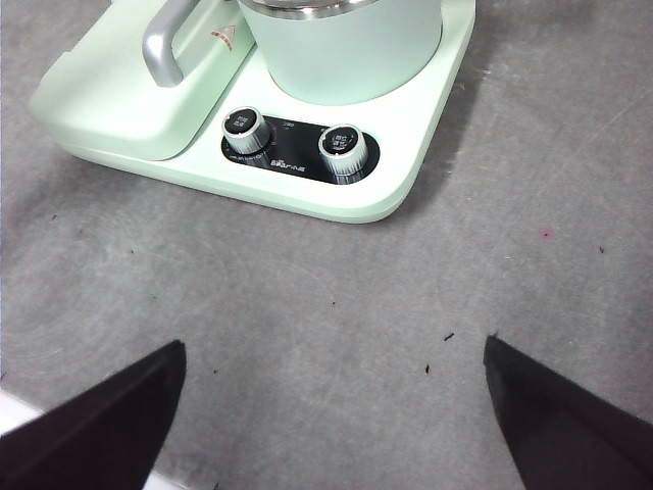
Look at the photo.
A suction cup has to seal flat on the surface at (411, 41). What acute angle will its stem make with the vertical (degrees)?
90 degrees
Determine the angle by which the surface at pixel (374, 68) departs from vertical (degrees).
0 degrees
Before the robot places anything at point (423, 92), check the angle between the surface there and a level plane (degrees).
1 degree
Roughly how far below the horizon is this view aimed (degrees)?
58 degrees
